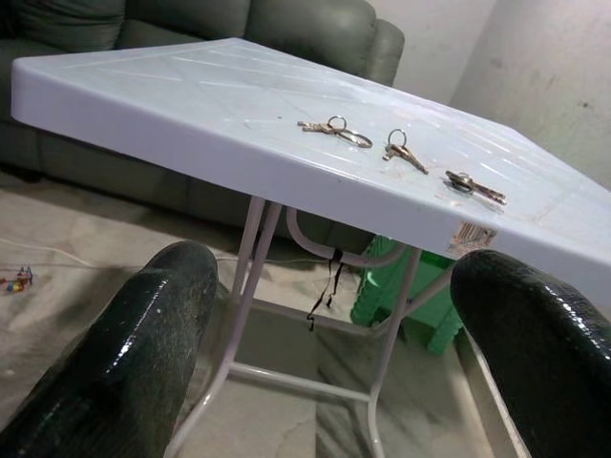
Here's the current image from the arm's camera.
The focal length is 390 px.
Depth comparison between the keys near [401, 153] and the spot at pixel [181, 138]: which is farther?
Answer: the keys near [401, 153]
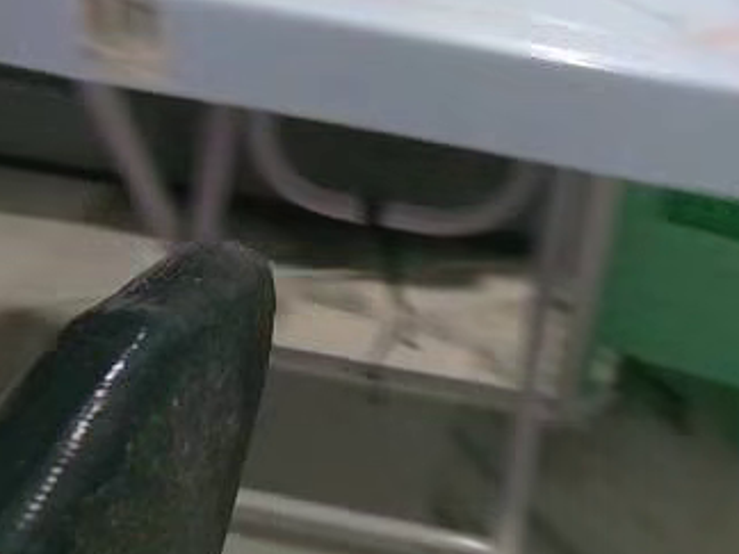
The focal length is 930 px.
Depth comparison between the spot at pixel [445, 128] and the spot at pixel [44, 359]: which is farther?
Answer: the spot at pixel [445, 128]
